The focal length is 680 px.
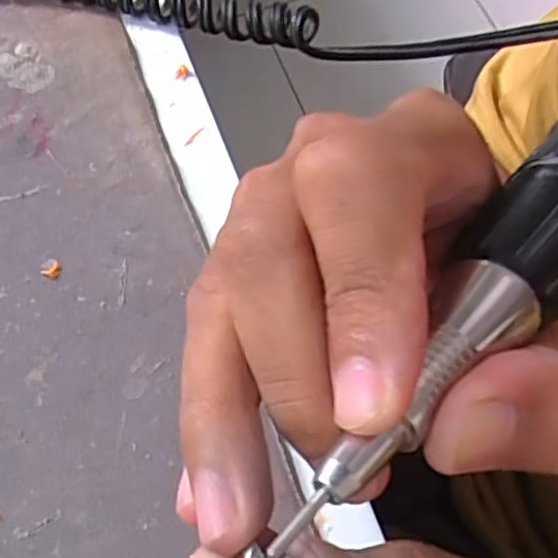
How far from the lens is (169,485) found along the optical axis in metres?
0.19

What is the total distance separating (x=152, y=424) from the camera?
0.649 feet

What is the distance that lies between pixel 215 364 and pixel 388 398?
3.1 cm

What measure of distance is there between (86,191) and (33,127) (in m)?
0.04

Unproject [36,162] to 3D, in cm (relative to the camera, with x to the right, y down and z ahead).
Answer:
(-8.8, -4.2, 23.7)

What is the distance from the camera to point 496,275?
0.13 m

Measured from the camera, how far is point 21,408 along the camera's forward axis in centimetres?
19.7

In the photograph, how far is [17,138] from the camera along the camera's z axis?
0.24 meters

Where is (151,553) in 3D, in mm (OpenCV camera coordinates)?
(-36, 76, 182)

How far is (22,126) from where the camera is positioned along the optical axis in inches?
9.61

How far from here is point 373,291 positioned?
11.3 centimetres

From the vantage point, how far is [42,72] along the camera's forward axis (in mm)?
256

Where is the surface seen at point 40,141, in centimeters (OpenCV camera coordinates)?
(-8.8, -5.0, 24.2)

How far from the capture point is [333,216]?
0.12m

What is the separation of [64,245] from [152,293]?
0.116 feet

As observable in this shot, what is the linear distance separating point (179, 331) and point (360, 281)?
0.361ft

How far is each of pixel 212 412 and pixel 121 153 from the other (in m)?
0.15
